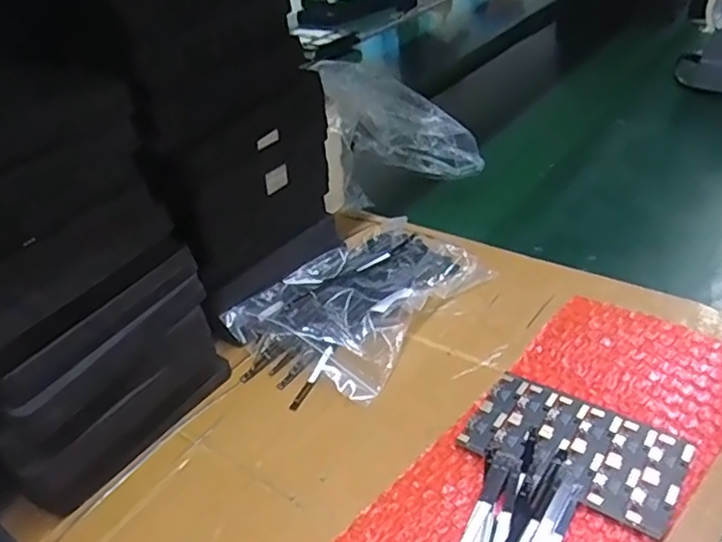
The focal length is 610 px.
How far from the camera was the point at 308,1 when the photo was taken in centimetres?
166.3

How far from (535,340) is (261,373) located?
22.5 centimetres

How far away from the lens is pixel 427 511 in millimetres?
379

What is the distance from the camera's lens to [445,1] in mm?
1973

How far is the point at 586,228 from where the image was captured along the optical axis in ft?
2.140

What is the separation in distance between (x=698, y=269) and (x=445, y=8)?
167.1cm

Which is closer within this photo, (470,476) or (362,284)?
(470,476)

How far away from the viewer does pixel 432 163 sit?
2.377ft

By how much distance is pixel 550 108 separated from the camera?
0.820 m

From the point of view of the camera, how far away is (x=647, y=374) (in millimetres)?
435

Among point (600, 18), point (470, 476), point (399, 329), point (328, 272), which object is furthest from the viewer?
point (600, 18)

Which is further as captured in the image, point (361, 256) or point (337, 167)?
point (337, 167)

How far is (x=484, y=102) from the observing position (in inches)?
76.95

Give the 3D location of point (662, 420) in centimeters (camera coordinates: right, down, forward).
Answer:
(20.5, 10.1, 41.1)

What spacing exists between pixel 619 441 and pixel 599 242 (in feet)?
0.937

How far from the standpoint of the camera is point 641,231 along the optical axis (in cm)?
64.8

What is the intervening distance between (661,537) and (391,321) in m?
0.241

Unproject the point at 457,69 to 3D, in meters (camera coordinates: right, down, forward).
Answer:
(0.299, -0.628, 1.885)

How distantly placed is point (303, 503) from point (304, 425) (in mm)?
65

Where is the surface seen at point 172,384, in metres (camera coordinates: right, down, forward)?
(-0.144, 0.087, 0.461)

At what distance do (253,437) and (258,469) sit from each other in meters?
0.031

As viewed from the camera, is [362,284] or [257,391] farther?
[362,284]

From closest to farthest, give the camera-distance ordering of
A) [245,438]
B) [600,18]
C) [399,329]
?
[245,438] < [399,329] < [600,18]
